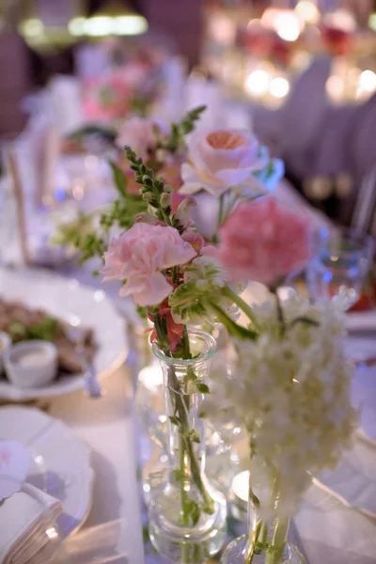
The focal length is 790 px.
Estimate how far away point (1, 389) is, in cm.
87.7
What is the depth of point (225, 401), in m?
0.528
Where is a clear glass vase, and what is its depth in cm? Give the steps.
Pixel: (186, 475)
Opposite edges: (186, 561), (190, 332)
Apparent size = √((190 − 186)² + (561 − 332)²) = 229 px
Actual size ≈ 20.0 cm
Depth = focal length × actual size / apparent size = 790 × 20.0 / 229 = 69.0 cm
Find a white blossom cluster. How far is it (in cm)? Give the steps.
Pixel: (289, 396)
Opposite edges: (285, 509), (296, 300)
Apparent size = √((296 − 285)² + (509 − 300)²) = 209 px
Actual size ≈ 13.8 cm
Depth = focal length × actual size / apparent size = 790 × 13.8 / 209 = 52.2 cm
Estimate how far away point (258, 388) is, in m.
0.515
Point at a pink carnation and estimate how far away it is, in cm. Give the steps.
Pixel: (146, 261)
Opposite edges: (104, 281), (179, 235)
Apparent size = √((179 − 104)² + (281 − 235)²) = 88 px
Actual size ≈ 6.0 cm
Depth = focal length × actual size / apparent size = 790 × 6.0 / 88 = 53.9 cm
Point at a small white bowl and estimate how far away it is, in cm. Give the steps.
Pixel: (31, 363)
Opposite edges: (5, 368), (56, 358)
Apparent size = √((56 − 5)² + (368 − 358)²) = 52 px
Actual size ≈ 6.0 cm
Depth = focal length × actual size / apparent size = 790 × 6.0 / 52 = 91.2 cm
